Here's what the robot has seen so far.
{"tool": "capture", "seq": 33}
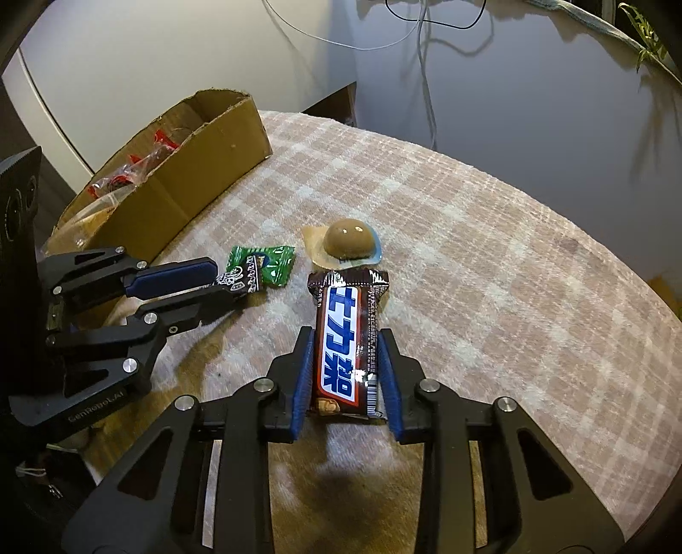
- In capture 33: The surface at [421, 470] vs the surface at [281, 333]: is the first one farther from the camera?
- No
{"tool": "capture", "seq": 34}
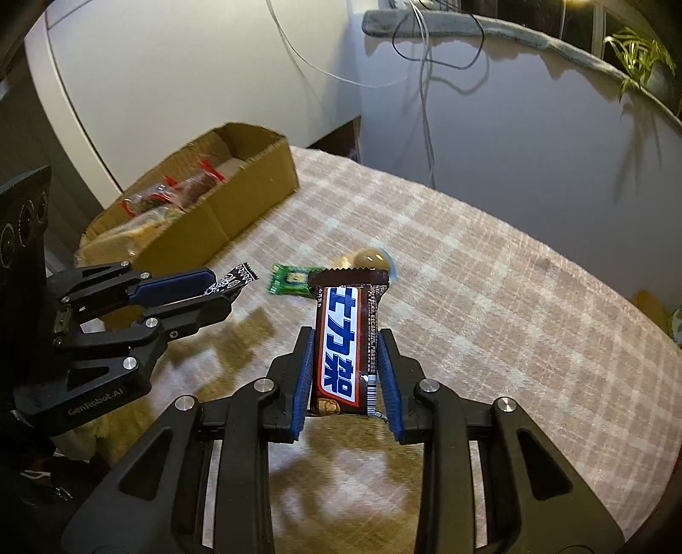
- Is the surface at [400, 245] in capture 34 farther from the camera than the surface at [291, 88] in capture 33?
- No
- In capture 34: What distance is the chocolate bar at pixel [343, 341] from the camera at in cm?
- 11.0 centimetres
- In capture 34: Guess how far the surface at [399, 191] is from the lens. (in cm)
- 25.4 centimetres
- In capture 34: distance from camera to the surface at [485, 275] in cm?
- 18.7 centimetres
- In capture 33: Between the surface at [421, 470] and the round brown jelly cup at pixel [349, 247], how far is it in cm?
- 12.2 centimetres
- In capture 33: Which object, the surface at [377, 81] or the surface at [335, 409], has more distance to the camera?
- The surface at [377, 81]
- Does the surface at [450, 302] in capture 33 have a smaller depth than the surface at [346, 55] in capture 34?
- Yes
